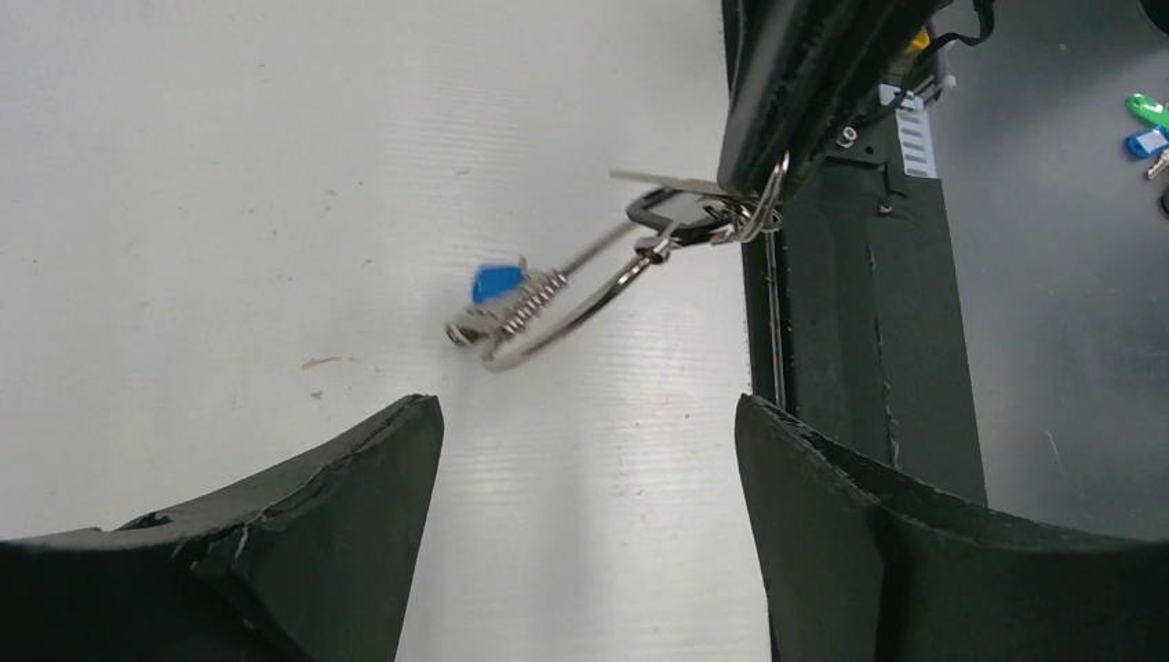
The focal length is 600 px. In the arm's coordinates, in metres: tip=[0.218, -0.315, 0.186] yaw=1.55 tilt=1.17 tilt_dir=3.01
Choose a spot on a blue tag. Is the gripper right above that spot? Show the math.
Blue tag: at (496, 276)
Going straight down, the gripper lands at: (513, 460)
Gap right in the image ≈ -0.013 m
Gap up in the image ≈ 0.096 m
Image right, in the arm's axes = (cos(yaw), sin(yaw)) = (cos(1.55), sin(1.55)) = (0.021, 1.000)
Image up, in the arm's axes = (-sin(yaw), cos(yaw)) = (-1.000, 0.021)
Move = gap right * image right + gap up * image up = -0.013 * (0.021, 1.000) + 0.096 * (-1.000, 0.021) = (-0.096, -0.011) m
Target = tip + move = (0.218, -0.315) + (-0.096, -0.011) = (0.122, -0.326) m
Length of the move = sqrt((-0.096)^2 + (-0.011)^2) = 0.097 m
Lined up (within 0.02 m)? 0.097 >= 0.02, so no
